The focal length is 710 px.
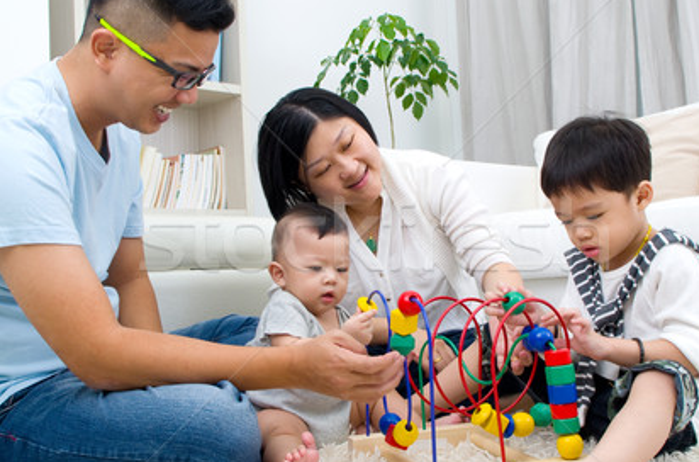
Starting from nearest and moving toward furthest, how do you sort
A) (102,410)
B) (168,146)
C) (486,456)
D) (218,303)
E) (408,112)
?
1. (102,410)
2. (486,456)
3. (218,303)
4. (168,146)
5. (408,112)

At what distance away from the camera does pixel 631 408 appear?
862 mm

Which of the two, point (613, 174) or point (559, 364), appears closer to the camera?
point (559, 364)

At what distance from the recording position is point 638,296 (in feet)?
3.38

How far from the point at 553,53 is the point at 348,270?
179 centimetres

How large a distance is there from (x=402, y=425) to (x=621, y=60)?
6.59ft

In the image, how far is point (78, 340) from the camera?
2.56 ft

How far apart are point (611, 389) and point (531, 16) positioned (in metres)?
2.20

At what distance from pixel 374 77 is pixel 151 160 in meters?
1.17

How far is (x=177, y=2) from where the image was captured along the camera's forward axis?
34.2 inches

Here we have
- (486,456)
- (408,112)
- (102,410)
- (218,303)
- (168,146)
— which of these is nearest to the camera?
(102,410)

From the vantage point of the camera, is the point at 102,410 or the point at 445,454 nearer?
the point at 102,410

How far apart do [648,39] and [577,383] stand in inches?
71.0

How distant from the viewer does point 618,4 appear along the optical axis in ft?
8.33

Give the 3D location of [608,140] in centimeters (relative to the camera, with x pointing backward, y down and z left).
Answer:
(-106, -14, -39)

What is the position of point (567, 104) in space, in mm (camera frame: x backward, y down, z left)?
(-2662, -474, -819)

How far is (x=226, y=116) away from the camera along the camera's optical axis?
259cm

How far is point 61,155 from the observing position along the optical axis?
2.90ft

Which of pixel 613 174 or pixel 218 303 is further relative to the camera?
pixel 218 303

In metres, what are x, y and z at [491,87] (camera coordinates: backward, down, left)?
(-3.03, -0.61, -0.60)

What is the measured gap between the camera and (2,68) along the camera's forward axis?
1.73 metres

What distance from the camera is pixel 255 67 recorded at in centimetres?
286

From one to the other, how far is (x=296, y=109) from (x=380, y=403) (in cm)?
53
